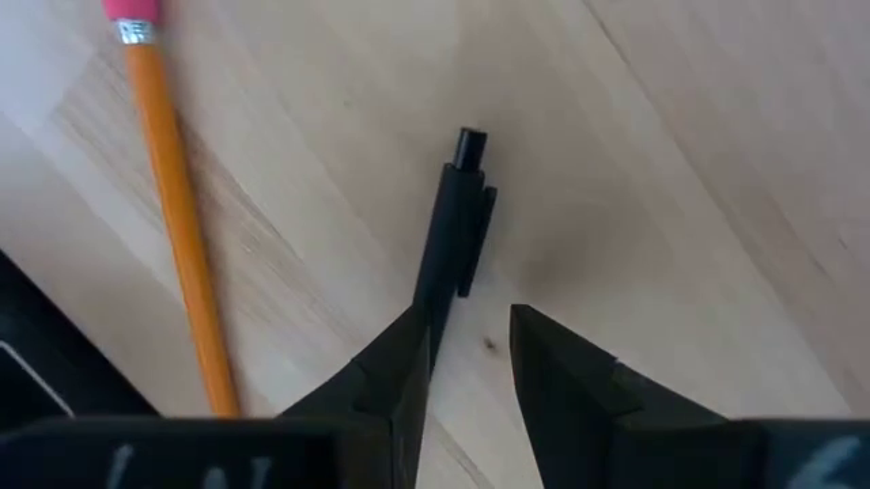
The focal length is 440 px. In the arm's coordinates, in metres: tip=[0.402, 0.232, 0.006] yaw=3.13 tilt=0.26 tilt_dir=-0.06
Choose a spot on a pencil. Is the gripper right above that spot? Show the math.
Pencil: pixel (174, 245)
Where the gripper would land: (485, 295)
Offset right in the image ≈ -0.090 m
Offset up in the image ≈ 0.010 m
Image right, in the arm's axes = (cos(yaw), sin(yaw)) = (cos(3.13), sin(3.13)) = (-1.000, 0.012)
Image up, in the arm's axes = (-sin(yaw), cos(yaw)) = (-0.012, -1.000)
Move = offset right * image right + offset up * image up = -0.090 * (-1.000, 0.012) + 0.010 * (-0.012, -1.000) = (0.090, -0.011) m
New position = tip + move = (0.402, 0.232) + (0.090, -0.011) = (0.492, 0.221) m
Distance to move = sqrt(0.090^2 + (-0.011)^2) = 0.091 m
Lined up (within 0.02 m)? 0.091 >= 0.02, so no
